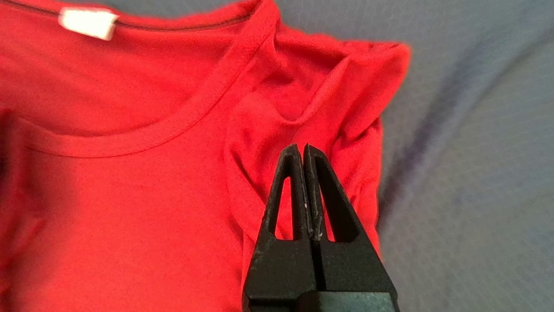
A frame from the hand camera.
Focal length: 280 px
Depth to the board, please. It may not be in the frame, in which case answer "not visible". not visible
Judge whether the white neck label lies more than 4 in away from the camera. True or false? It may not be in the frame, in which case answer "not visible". true
